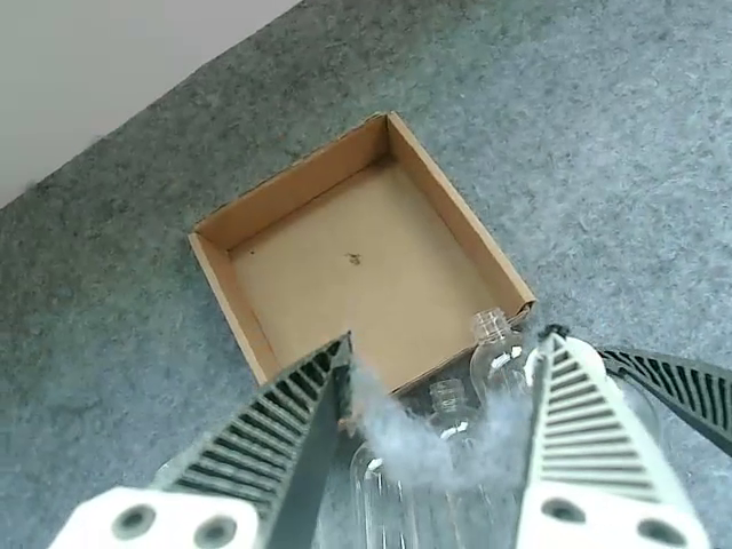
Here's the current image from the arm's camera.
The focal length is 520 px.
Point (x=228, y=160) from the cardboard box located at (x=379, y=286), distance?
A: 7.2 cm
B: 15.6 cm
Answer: B: 15.6 cm
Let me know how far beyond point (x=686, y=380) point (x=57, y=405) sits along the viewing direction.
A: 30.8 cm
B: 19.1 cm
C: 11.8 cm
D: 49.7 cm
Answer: B: 19.1 cm
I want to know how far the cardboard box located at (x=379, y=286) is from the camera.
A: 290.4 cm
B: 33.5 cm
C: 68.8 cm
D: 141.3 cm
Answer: B: 33.5 cm
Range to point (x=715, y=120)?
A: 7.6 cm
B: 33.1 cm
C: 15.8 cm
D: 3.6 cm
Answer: B: 33.1 cm
